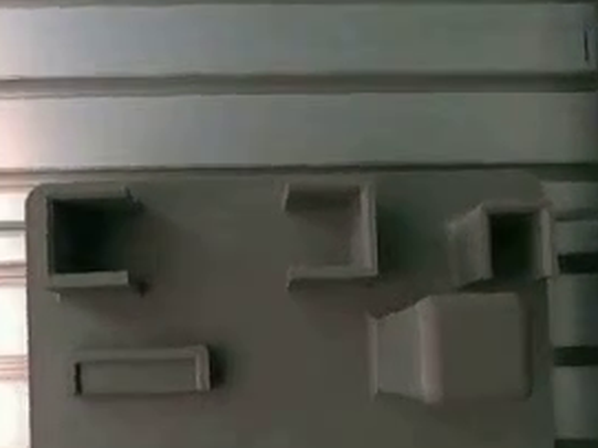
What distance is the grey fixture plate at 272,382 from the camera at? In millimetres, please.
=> 358 mm
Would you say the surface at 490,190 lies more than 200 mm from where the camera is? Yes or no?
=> Yes
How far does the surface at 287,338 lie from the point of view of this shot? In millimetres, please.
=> 361 mm
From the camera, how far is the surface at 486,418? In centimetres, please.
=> 36.3 cm
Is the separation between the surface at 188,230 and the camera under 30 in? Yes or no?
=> Yes
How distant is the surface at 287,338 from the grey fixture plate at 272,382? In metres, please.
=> 0.019 m
